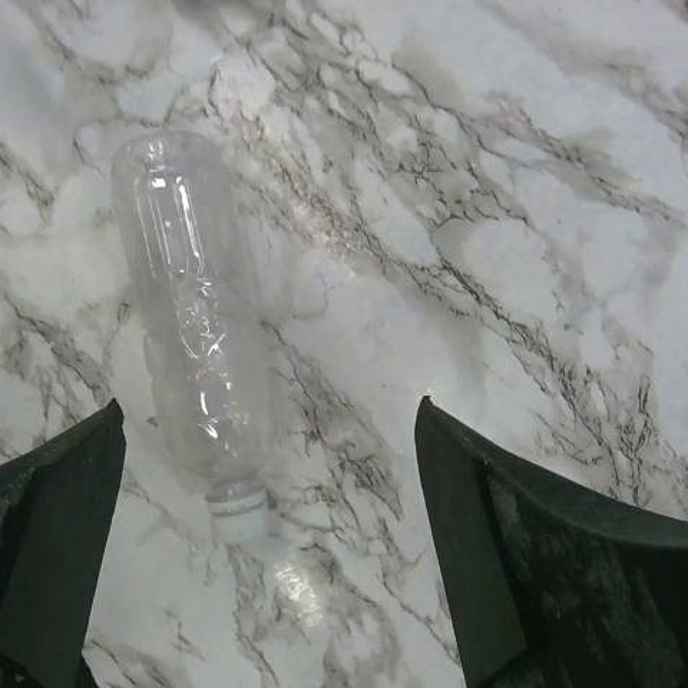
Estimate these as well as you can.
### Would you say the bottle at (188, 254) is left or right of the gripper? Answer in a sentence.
In this image, the bottle at (188, 254) sits on the gripper's left.

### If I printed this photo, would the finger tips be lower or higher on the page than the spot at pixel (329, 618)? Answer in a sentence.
In the photo, the finger tips appear higher than the spot at pixel (329, 618).

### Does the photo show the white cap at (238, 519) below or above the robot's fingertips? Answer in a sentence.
The white cap at (238, 519) appears below the robot's fingertips in the photo.

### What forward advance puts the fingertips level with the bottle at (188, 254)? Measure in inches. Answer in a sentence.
In the pointing direction, the distance still to close between the jaws and the bottle at (188, 254) is 7.2in.

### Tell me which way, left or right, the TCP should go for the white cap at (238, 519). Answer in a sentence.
Relative to my fingers, the white cap at (238, 519) is on my left.

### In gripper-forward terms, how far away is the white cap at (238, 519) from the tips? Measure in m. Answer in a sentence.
The forward distance from the fingertips along the gripper's pointing direction to the white cap at (238, 519) is 0.046m.

